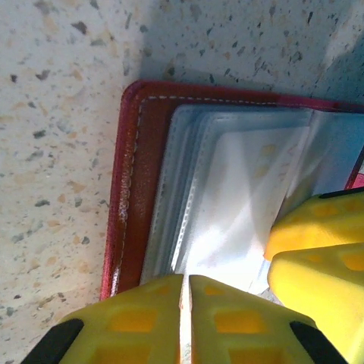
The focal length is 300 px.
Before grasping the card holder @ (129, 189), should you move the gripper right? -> No
